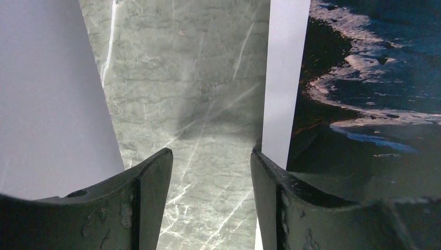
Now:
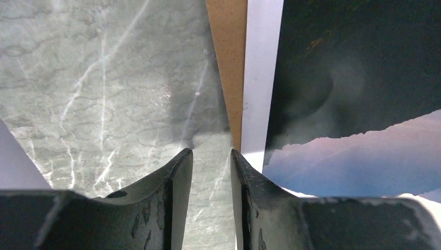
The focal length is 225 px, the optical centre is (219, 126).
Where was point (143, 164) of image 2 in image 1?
[211, 200]
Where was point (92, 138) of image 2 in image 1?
[177, 170]
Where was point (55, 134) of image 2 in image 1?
hidden
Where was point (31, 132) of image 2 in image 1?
[133, 154]
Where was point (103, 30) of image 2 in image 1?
[213, 99]
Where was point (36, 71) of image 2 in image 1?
[153, 116]
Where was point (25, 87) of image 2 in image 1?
[141, 124]
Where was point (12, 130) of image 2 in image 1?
[121, 150]
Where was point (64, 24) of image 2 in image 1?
[185, 89]
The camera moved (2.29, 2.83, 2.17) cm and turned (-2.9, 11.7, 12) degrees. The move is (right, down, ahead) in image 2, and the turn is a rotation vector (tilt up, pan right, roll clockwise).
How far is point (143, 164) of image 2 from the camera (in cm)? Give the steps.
In image 1: (211, 200)
Lens distortion: small
With the camera's turn undone = (211, 200) rotated by (2.9, -11.7, -12) degrees = (180, 194)
Disparity in x = 180 - 143 = 37 px
Pixels from centre = 180 - 219 = -39 px
Depth = (focal length * move right - pixels from centre * move ahead) / disparity = (225 * 2.29 - (-39) * 2.17) / 37 = (515.25 - (-84.63)) / 37 = 599.88 / 37 = 16.2 cm
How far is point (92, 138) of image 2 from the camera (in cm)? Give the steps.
In image 1: (177, 170)
Lens distortion: small
With the camera's turn undone = (177, 170) rotated by (2.9, -11.7, -12) degrees = (138, 174)
Disparity in x = 138 - 92 = 46 px
Pixels from centre = 138 - 219 = -81 px
Depth = (focal length * move right - pixels from centre * move ahead) / disparity = (225 * 2.29 - (-81) * 2.17) / 46 = (515.25 - (-175.77)) / 46 = 691.02 / 46 = 15.0 cm
